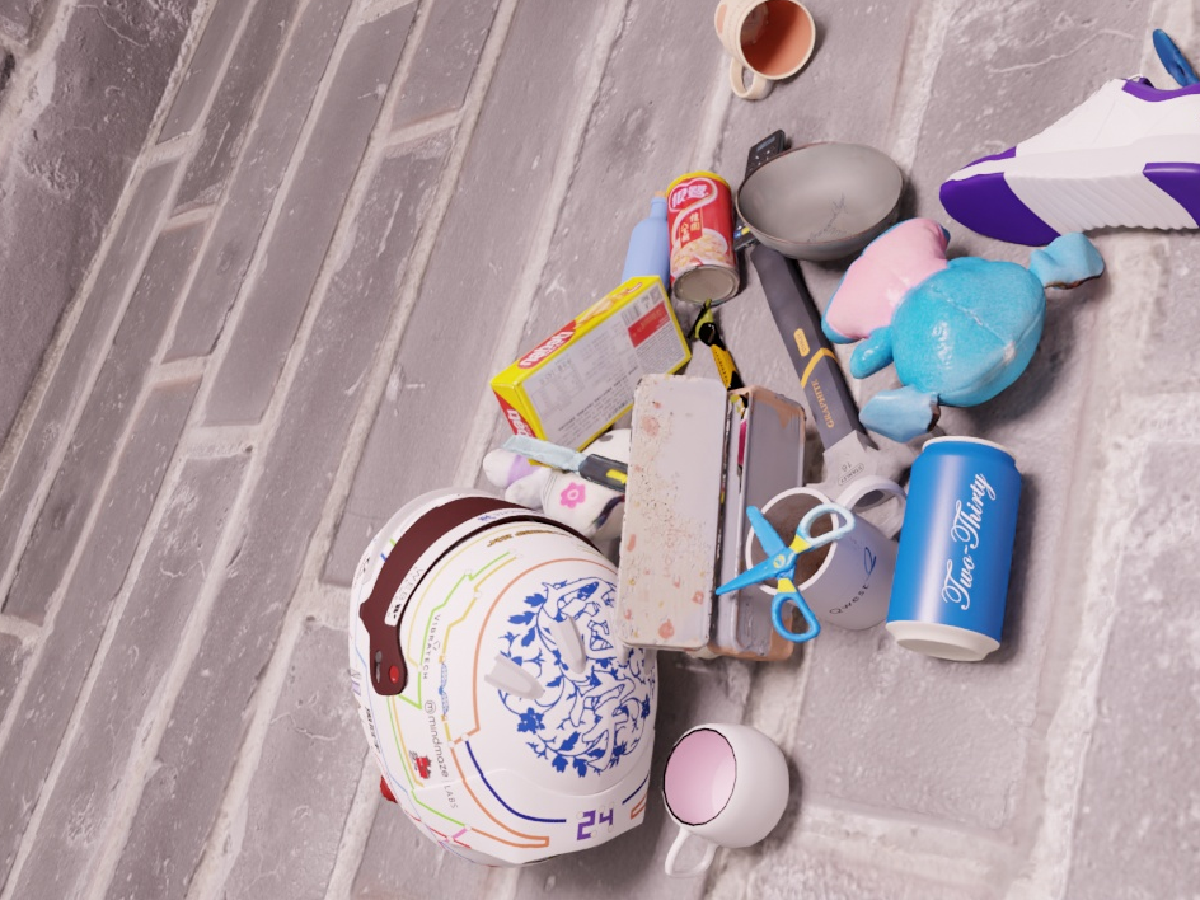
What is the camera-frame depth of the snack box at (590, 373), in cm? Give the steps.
Opposite edges: (512, 431), (674, 313)
Actual size parallel to the image plane ≈ 18.6 cm
Size in pixels = √((674 - 512)² + (431 - 313)²) = 200 px
Focal length ≈ 1170 px
Depth = focal length · actual size / size in pixels = 1170 · 18.6 / 200 = 108.8 cm
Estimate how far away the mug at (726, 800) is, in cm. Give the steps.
Opposite edges: (701, 725), (701, 874)
Actual size parallel to the image plane ≈ 11.2 cm
Size in pixels = 874 - 725 = 149 px
Depth = focal length · actual size / size in pixels = 1170 · 11.2 / 149 = 87.9 cm
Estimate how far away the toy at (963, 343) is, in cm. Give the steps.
Opposite edges: (842, 278), (1098, 276)
Actual size parallel to the image plane ≈ 19.7 cm
Size in pixels = √((1098 - 842)² + (278 - 276)²) = 256 px
Depth = focal length · actual size / size in pixels = 1170 · 19.7 / 256 = 90.0 cm
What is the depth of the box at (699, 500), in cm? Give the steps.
Opposite edges: (719, 381), (701, 657)
Actual size parallel to the image plane ≈ 21.7 cm
Size in pixels = √((719 - 701)² + (657 - 381)²) = 277 px
Depth = focal length · actual size / size in pixels = 1170 · 21.7 / 277 = 91.7 cm
